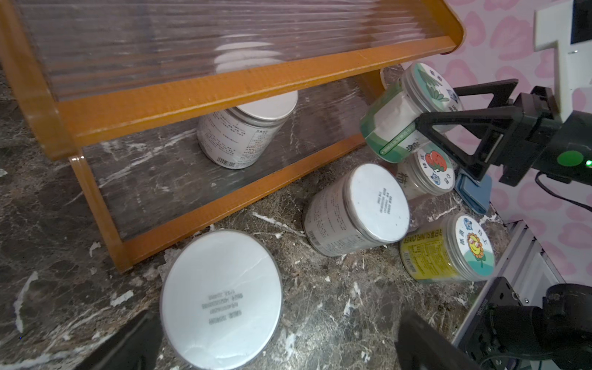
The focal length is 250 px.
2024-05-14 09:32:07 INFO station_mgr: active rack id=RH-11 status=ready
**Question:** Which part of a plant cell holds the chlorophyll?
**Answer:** The chloroplasts

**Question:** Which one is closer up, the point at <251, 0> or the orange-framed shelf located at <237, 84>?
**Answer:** The orange-framed shelf located at <237, 84>

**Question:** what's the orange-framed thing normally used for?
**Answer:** Holding or displaying items

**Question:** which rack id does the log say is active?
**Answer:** The active rack id is RH-11.

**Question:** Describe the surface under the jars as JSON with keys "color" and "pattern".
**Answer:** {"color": "dark brown-grey", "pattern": "marbled with pale veins"}

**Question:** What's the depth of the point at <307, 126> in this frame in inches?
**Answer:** 15.8 inches

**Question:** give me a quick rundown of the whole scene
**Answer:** A black gripper is holding a jar with a green patterned lid beside an orange-framed shelf. More jars, some with plain white lids and some with colorful ones, sit on a dark marbled surface. A pink patterned backdrop shows at the right.

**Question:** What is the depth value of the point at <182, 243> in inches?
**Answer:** 10.0 inches

